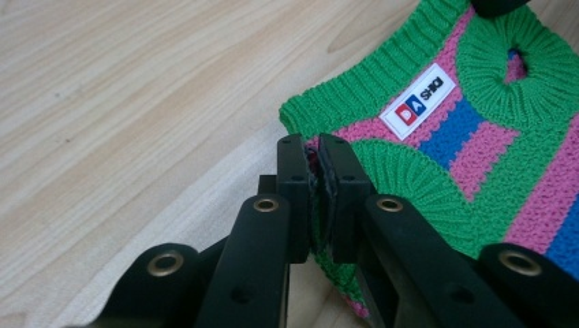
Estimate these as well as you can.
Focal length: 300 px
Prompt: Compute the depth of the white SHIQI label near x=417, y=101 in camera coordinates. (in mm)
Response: Roughly 121 millimeters from the viewpoint.

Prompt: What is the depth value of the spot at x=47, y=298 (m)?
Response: The depth is 0.11 meters.

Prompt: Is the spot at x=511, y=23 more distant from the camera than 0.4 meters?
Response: no

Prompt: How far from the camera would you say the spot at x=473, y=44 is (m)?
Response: About 0.14 meters.

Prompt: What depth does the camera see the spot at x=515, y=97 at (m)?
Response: It's roughly 0.13 meters from the lens.

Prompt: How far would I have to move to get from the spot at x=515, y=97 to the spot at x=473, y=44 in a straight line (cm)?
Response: 3 centimeters

